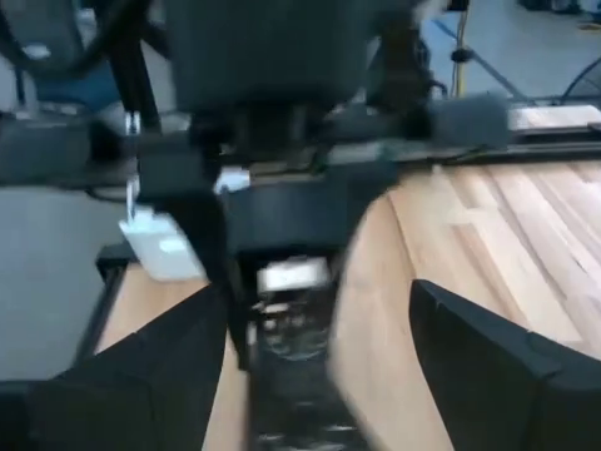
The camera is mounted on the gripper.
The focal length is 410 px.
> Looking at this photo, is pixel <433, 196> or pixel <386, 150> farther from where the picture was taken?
It would be pixel <433, 196>.
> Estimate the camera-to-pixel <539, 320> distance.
I'd say 0.413 metres.
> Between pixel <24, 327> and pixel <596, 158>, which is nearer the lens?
Going with pixel <596, 158>.
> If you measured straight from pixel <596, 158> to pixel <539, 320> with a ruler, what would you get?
0.364 metres
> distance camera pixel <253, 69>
Looks like 0.094 metres.
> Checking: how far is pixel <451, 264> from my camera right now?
It's 0.474 metres away.
